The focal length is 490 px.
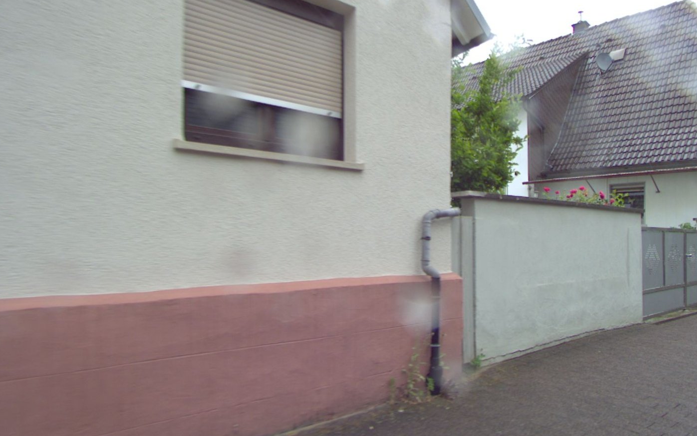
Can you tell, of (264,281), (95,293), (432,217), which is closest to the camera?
(95,293)

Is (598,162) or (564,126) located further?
(564,126)

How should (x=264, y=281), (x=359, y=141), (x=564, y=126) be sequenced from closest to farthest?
(x=264, y=281) → (x=359, y=141) → (x=564, y=126)

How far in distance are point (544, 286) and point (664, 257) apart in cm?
438

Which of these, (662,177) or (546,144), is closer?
(662,177)

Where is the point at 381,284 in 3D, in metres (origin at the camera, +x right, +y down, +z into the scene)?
(0.28, 0.54, 4.16)

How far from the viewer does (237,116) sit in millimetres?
7139

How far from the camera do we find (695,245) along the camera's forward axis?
10058mm

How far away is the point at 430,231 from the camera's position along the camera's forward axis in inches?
188

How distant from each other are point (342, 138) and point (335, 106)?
27cm

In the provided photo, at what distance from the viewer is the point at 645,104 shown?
619 inches

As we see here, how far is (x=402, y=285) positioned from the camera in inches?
169

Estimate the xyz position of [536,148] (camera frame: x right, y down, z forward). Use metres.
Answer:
(6.04, -2.16, 15.78)

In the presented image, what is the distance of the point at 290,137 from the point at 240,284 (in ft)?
4.08

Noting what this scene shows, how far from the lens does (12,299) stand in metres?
2.67

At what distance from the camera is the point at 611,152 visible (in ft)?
49.4

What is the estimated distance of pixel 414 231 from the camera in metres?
4.62

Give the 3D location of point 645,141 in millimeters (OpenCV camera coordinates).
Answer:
(8921, -2216, 14653)

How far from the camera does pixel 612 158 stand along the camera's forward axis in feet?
48.5

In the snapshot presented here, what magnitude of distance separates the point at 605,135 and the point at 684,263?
7318mm

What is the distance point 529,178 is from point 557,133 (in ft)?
8.69

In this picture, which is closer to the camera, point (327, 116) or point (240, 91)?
point (240, 91)

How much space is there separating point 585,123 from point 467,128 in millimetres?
11760
